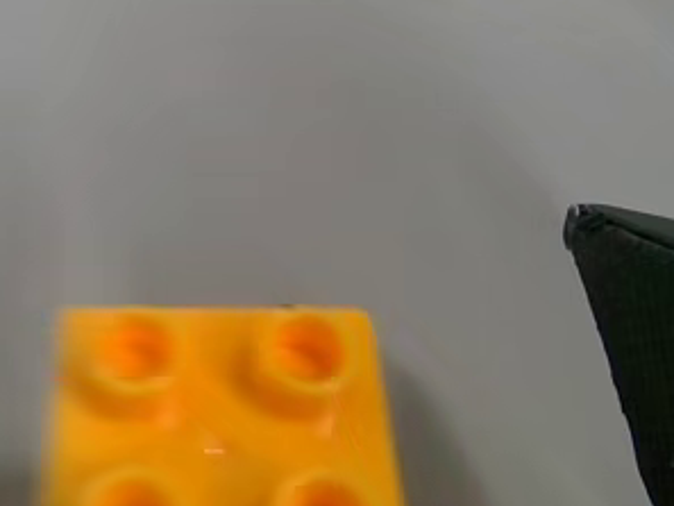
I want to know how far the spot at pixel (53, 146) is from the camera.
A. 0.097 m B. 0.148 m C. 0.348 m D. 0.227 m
B.
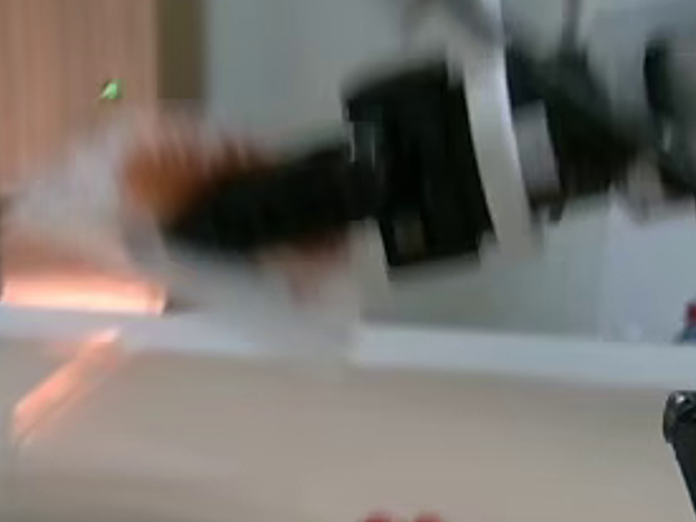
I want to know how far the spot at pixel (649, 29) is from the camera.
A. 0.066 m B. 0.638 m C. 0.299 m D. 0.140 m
C.
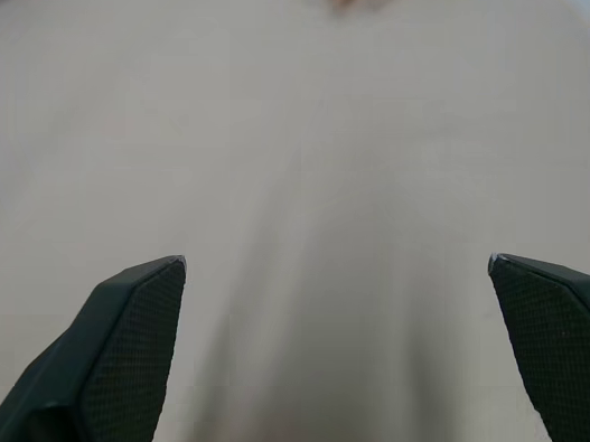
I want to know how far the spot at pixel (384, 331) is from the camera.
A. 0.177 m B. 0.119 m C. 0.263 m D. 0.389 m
A.
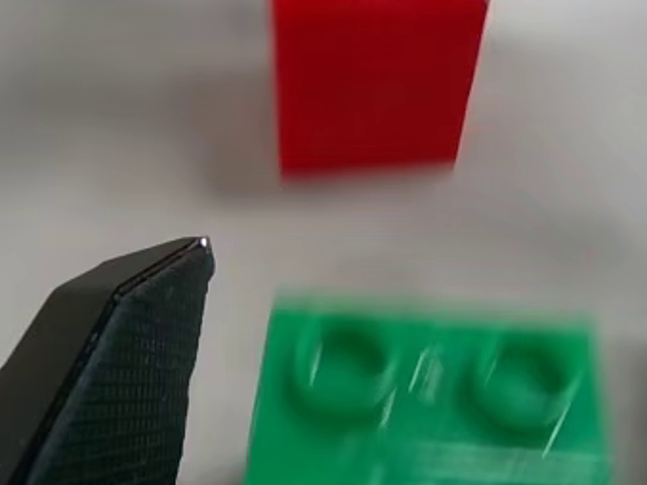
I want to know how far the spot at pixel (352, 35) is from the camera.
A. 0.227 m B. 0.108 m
B.
